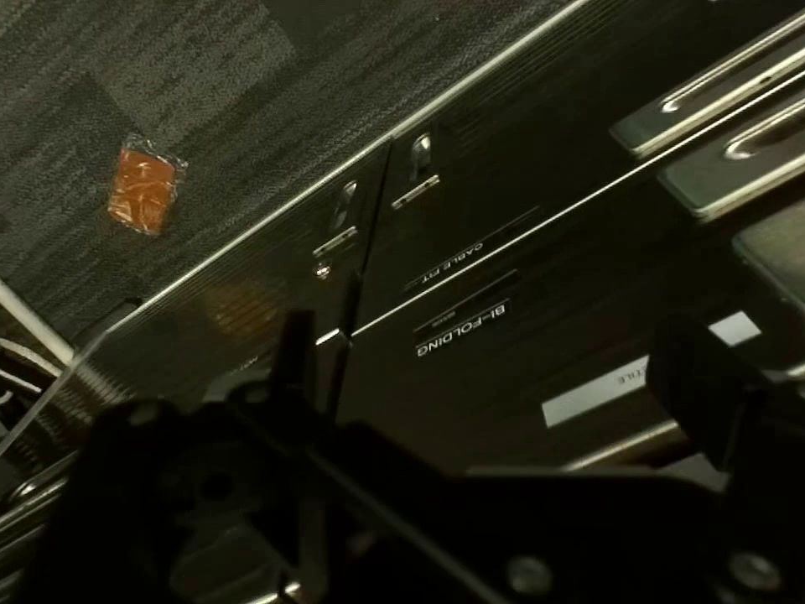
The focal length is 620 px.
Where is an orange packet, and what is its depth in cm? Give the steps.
Pixel: (144, 189)
Endpoints: (113, 175), (177, 195)
Size in pixels = √((177 − 113)² + (195 − 175)²) = 67 px
Physical size ≈ 12.1 cm
Distance = focal length × physical size / size in pixels = 620 × 12.1 / 67 = 112.0 cm
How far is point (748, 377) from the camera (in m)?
0.126
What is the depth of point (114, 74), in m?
1.039
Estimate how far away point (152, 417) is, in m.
0.105
